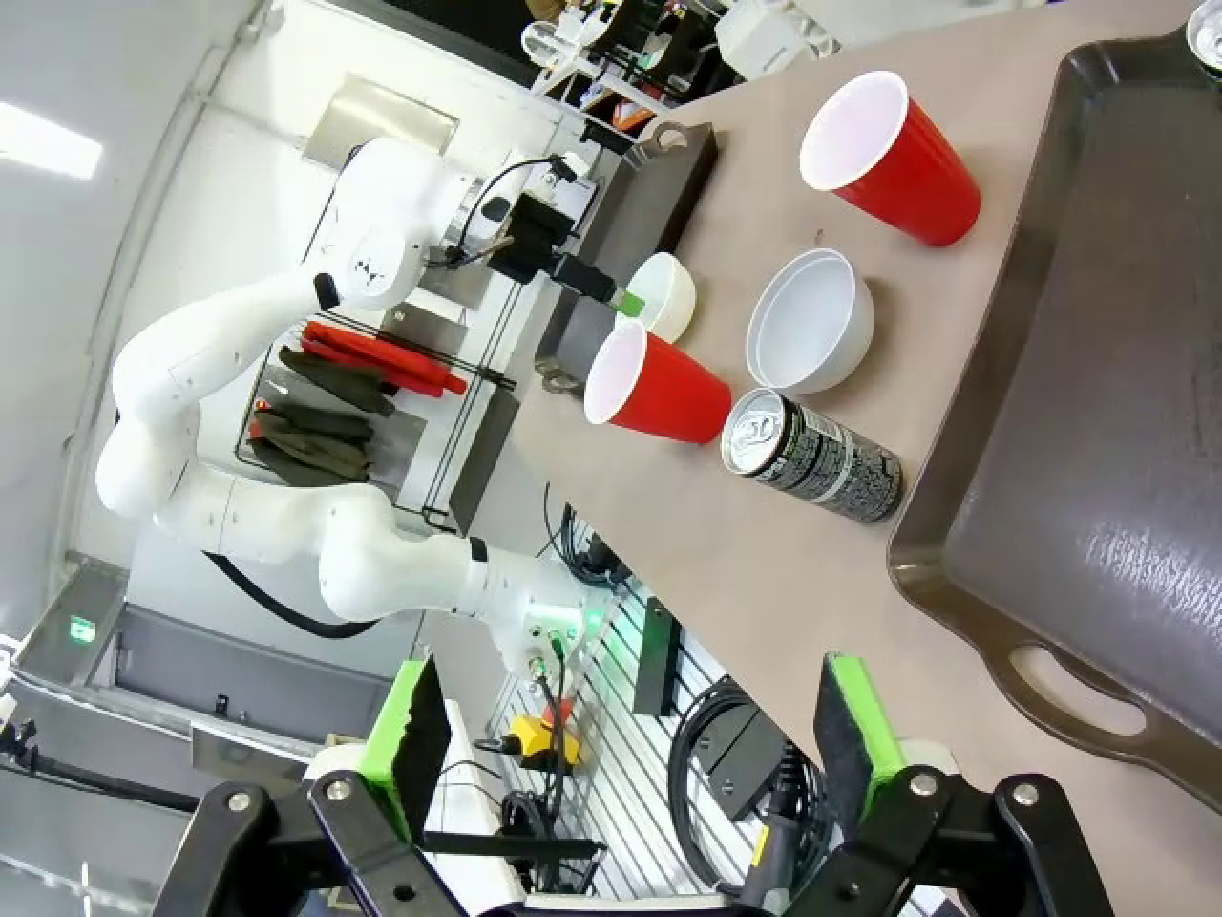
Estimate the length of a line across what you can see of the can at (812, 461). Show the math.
Physical size ≈ 4.9 cm
Edges: (798, 498), (829, 420)
Size in the image = √((829 − 798)² + (498 − 420)²) = 84 px
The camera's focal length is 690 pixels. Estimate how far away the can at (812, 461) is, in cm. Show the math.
Distance from the camera = focal length × physical size / size in the image = 690 × 4.9 / 84 = 40.3 cm
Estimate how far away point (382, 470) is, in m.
4.382
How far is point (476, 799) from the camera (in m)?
1.015
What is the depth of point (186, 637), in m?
3.970
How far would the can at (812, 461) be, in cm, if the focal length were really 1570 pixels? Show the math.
Distance from the camera = focal length × physical size / size in the image = 1570 × 4.9 / 84 = 91.6 cm
